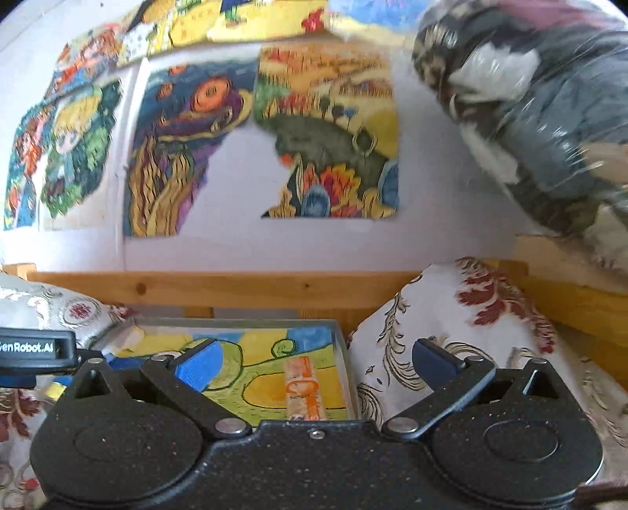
Query: Estimate the distance from the camera to the point at x=254, y=208. I need it in mm.
Result: 491 mm
Query: Is the point at x=324, y=379 further away from the camera than the point at x=418, y=129? (Y/N)
Result: N
Query: Depth comparison between the point at x=448, y=75 and the point at x=115, y=170: which is farther?
Result: The point at x=115, y=170
Query: Between the point at x=448, y=75 and the point at x=418, y=129, what's the distance? I need it in mm.
Result: 199 mm
Query: Find the distance between the point at x=308, y=52 and the camera. I need it in mm.
Result: 460 mm
